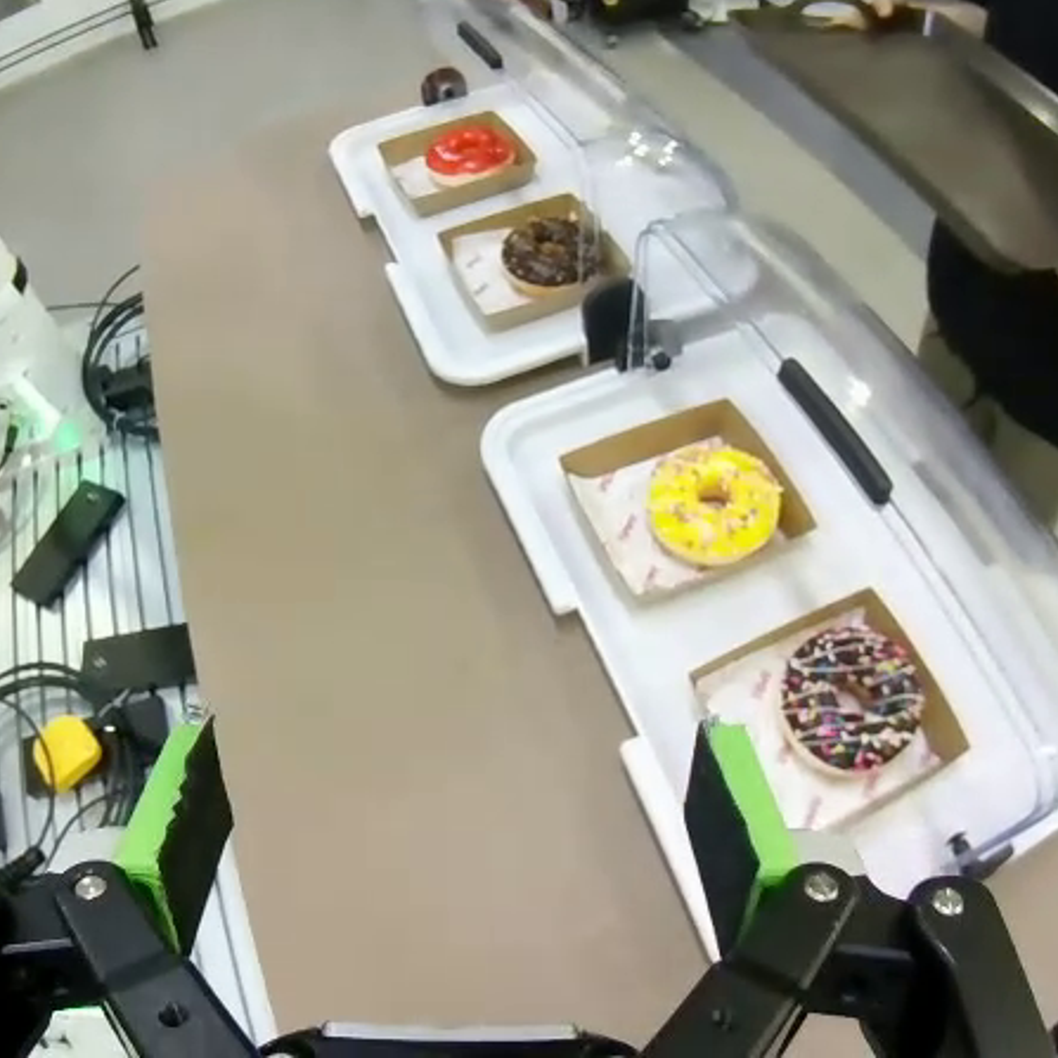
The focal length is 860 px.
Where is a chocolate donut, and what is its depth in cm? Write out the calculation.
Pixel: (547, 252)
Edges: (502, 253), (592, 253)
Size in pixels = 592 - 502 = 90 px
Real size: about 8.2 cm
Depth = focal length * real size / size in pixels = 860 * 8.2 / 90 = 78.4 cm
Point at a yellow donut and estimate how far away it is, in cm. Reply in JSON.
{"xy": [718, 500], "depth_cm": 59.3}
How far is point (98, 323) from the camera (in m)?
1.020
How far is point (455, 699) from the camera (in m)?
0.559
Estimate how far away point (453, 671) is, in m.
0.571
